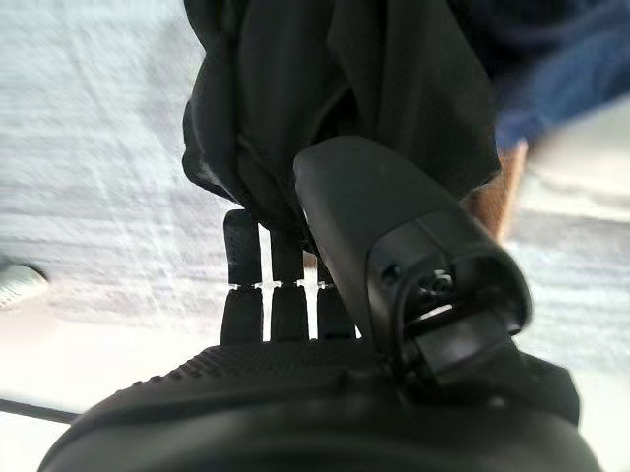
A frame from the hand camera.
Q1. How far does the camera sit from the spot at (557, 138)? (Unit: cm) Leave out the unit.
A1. 38.5

